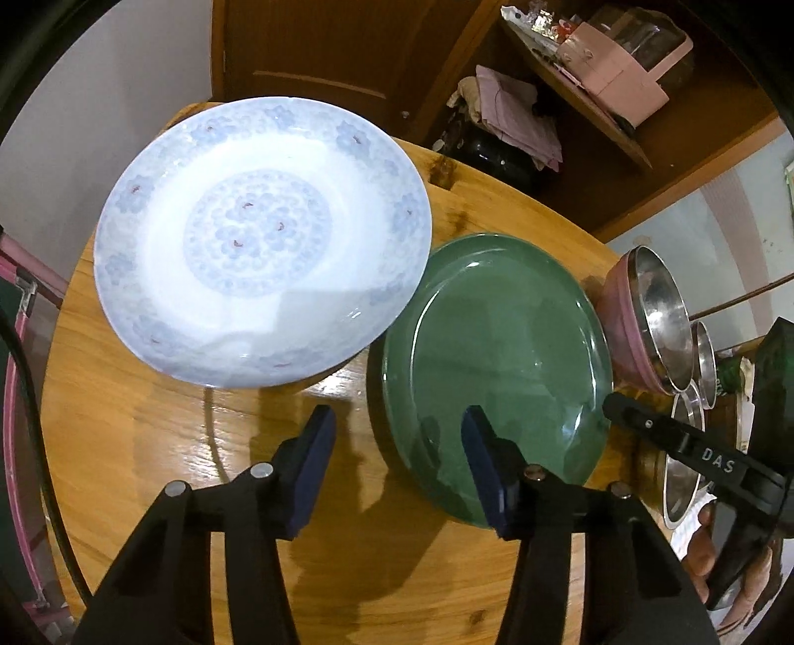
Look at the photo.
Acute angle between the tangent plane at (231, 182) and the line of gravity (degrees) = 87
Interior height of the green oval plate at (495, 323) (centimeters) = 1.3
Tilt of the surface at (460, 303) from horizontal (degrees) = 8
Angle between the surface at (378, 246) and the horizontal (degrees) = 32
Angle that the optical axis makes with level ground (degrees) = 65
